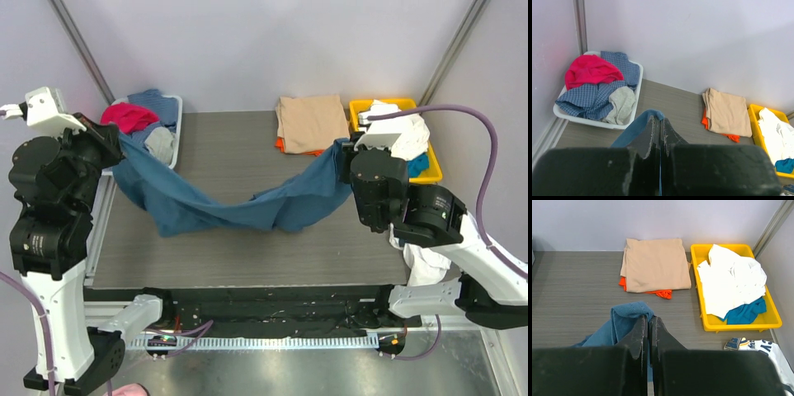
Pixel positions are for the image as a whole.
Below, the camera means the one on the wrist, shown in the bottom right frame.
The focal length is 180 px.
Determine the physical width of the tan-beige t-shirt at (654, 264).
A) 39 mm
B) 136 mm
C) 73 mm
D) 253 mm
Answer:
D
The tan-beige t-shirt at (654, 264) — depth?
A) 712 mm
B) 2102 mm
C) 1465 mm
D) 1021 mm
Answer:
A
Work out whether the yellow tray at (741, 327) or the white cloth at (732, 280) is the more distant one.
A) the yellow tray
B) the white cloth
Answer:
B
